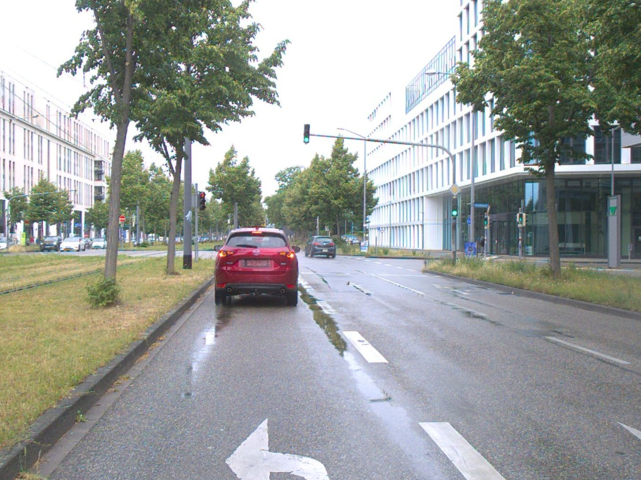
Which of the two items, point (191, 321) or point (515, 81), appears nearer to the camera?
point (191, 321)

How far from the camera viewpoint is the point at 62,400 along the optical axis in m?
6.10

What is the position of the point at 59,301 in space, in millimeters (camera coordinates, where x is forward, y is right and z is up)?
(15273, -5379, -1217)

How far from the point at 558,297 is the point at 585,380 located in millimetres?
11772

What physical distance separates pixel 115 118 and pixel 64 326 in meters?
4.18

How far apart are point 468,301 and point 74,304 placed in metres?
9.27

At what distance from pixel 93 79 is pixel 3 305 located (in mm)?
4592

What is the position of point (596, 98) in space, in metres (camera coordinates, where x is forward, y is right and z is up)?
(22.78, 8.16, 3.99)

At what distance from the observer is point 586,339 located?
1172 centimetres

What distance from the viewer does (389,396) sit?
7.25 metres

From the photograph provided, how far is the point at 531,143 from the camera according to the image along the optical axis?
88.3 feet

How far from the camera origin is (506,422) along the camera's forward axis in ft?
20.8

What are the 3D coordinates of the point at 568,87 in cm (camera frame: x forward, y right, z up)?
(2341, 753, 445)

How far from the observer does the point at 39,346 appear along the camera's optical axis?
343 inches

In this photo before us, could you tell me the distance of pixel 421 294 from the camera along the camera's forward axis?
66.3 feet

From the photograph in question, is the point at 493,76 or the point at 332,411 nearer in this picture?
the point at 332,411

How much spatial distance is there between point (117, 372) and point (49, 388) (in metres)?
1.33

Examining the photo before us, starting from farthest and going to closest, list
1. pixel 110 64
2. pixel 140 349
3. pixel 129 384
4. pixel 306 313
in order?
1. pixel 306 313
2. pixel 110 64
3. pixel 140 349
4. pixel 129 384

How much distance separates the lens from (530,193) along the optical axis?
65.9m

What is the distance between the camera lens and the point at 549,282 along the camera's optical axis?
21471 mm

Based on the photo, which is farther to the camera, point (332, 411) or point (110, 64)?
point (110, 64)

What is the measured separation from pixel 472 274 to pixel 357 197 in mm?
50315

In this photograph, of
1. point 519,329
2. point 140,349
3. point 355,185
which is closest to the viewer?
point 140,349
